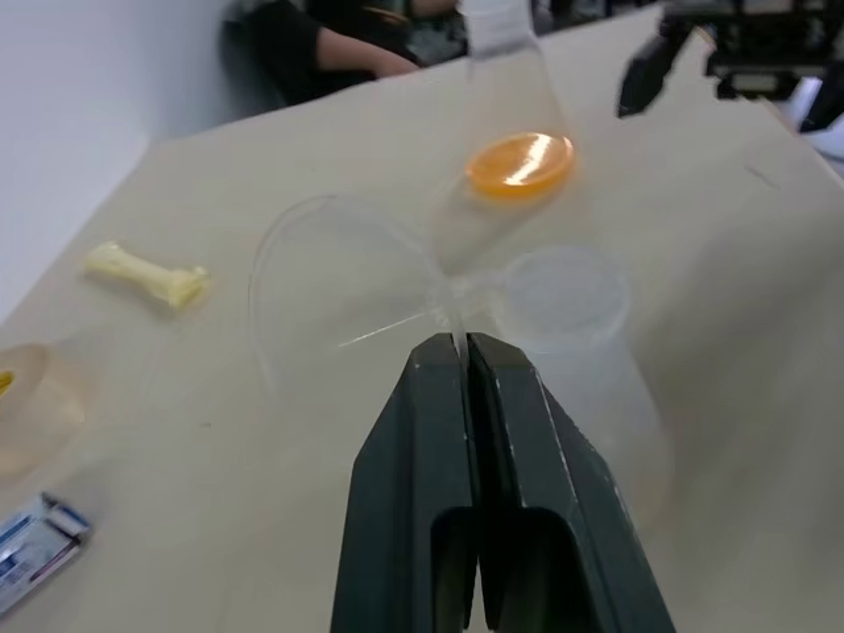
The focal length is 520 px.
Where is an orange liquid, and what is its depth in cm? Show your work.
Location: (521, 161)
Endpoints: (470, 183), (573, 149)
Size in the image = √((573 - 470)² + (183 - 149)²) = 108 px
Real size ≈ 9.4 cm
Distance = focal length × real size / size in the image = 520 × 9.4 / 108 = 45.3 cm
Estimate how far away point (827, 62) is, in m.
0.26
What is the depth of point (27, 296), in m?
0.59
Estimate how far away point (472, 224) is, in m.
0.43
